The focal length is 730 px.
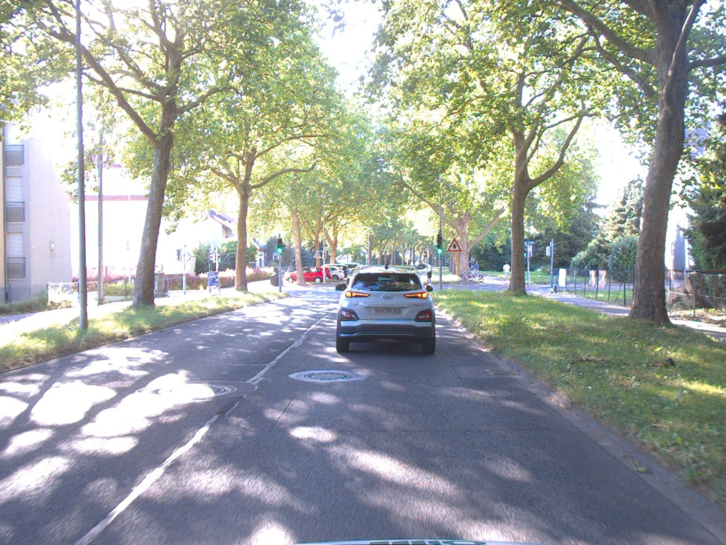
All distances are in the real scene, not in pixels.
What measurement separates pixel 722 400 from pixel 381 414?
3488 millimetres

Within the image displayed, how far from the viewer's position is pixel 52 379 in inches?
408

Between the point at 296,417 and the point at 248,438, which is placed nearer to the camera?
the point at 248,438

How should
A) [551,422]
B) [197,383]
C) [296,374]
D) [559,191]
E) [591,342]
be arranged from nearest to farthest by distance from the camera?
1. [551,422]
2. [197,383]
3. [296,374]
4. [591,342]
5. [559,191]

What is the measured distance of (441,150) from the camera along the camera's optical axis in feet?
117

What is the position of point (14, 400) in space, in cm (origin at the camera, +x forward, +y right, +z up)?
(875, -408, -143)

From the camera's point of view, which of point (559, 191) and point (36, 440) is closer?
point (36, 440)

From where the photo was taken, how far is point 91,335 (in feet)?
49.2

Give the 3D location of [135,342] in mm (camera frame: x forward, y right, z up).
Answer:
(15322, -4687, -1377)

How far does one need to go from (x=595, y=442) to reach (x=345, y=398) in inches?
128

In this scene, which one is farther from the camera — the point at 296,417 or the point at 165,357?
the point at 165,357

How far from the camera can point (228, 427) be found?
7.22 metres

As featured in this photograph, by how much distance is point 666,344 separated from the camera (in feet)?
42.5

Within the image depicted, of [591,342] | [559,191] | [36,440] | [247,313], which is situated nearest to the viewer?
[36,440]

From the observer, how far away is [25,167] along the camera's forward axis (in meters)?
37.8

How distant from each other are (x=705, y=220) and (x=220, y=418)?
3048 centimetres

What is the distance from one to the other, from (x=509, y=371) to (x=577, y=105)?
1735 centimetres

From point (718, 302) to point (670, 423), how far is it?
25374 mm

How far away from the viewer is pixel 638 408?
7.22 meters

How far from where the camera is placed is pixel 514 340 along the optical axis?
13876mm

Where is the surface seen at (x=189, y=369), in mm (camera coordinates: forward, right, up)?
(11394, -2672, -1425)

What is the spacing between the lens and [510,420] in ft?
24.5

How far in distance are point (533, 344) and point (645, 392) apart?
5129mm
